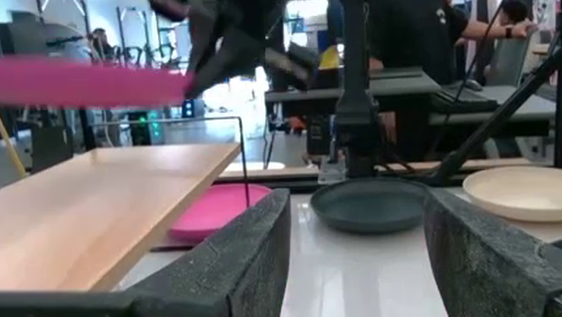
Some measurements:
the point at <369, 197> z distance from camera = 70.1 cm.
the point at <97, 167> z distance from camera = 49.3 cm.
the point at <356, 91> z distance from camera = 73.3 cm.
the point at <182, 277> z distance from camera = 6.6 cm.
